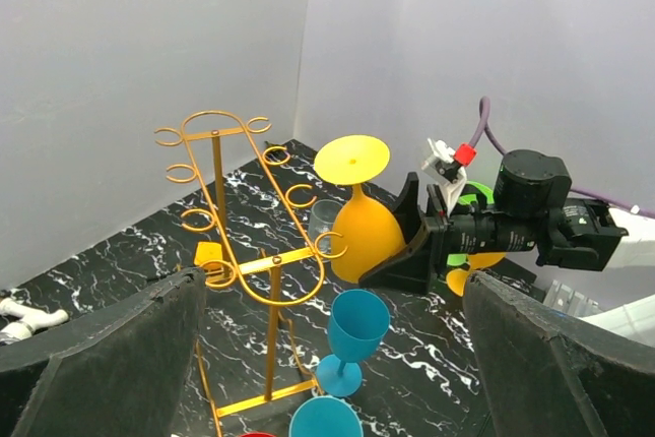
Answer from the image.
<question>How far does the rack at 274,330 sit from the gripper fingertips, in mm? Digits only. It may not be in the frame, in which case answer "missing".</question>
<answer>371</answer>
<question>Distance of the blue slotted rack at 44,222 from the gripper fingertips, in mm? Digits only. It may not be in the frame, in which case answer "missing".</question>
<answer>missing</answer>
